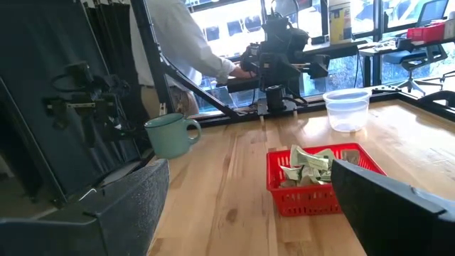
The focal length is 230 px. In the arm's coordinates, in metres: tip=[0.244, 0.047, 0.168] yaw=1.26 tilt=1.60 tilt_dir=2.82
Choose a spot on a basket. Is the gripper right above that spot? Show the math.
Basket: pixel (310, 200)
Spot straight below the gripper: below the picture
Gap right in the picture: about 0.068 m
Gap up in the picture: about 0.170 m
Picture right, in the arm's axes = (cos(yaw), sin(yaw)) = (cos(1.26), sin(1.26)) = (0.306, 0.952)
Picture up, in the arm's axes = (-sin(yaw), cos(yaw)) = (-0.952, 0.306)
Move = gap right * picture right + gap up * picture up = 0.068 * (0.306, 0.952) + 0.170 * (-0.952, 0.306) = (-0.141, 0.117) m
Goal = tip + move = (0.244, 0.047) + (-0.141, 0.117) = (0.103, 0.164) m
Distance to move = sqrt((-0.141)^2 + 0.117^2) = 0.183 m
Lined up (within 0.02 m)? 0.183 >= 0.02, so no
